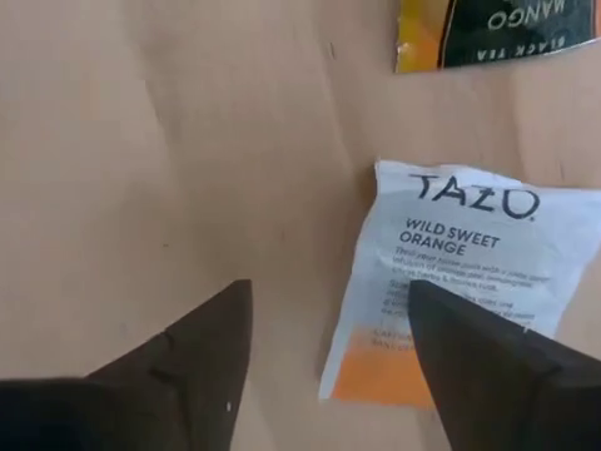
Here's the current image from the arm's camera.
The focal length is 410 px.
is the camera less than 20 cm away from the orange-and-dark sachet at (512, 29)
yes

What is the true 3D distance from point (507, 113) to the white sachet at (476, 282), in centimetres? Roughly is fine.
5

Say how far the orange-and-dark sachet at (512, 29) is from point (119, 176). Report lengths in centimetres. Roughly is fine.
11

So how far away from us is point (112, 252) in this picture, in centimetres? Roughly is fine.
11

